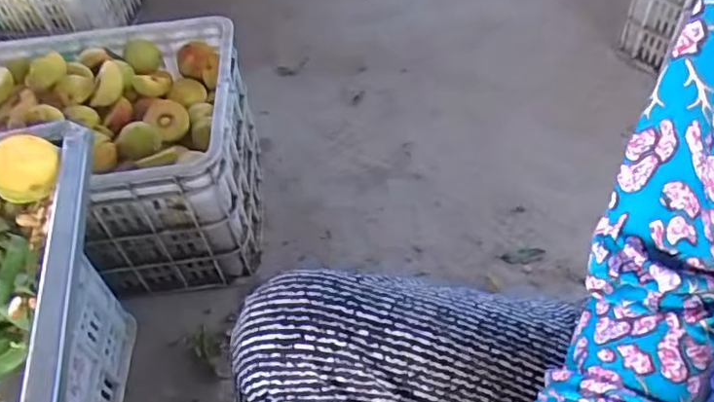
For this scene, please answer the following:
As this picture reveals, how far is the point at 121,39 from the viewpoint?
3.198ft

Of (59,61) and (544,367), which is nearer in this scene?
(544,367)

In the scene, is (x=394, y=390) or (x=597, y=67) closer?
(x=394, y=390)

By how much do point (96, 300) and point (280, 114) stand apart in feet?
1.815

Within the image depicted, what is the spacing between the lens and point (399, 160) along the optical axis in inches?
46.04

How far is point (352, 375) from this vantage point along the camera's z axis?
357 mm

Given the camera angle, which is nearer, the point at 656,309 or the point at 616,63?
the point at 656,309

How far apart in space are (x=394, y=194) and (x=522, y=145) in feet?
0.955

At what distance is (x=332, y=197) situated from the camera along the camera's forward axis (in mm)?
1087

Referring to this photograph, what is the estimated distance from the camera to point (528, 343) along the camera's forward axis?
392 millimetres

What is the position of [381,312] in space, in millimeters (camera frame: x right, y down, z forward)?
(16, 72, 373)

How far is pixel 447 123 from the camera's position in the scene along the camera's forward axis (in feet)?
3.987

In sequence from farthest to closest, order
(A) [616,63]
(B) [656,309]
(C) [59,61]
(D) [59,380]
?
(A) [616,63] → (C) [59,61] → (D) [59,380] → (B) [656,309]

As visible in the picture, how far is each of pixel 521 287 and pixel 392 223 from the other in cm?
24.3

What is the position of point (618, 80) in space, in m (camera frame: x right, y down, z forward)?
(0.574, -0.265, 1.287)

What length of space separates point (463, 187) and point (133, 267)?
1.921ft

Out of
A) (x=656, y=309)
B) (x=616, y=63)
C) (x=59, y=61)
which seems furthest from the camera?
(x=616, y=63)

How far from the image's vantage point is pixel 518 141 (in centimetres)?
117.7

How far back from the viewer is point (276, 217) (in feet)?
3.441

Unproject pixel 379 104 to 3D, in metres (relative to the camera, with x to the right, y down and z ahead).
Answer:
(0.048, -0.205, 1.249)

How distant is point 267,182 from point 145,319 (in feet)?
1.110

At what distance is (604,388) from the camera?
0.944 feet

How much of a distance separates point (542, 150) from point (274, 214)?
0.544m
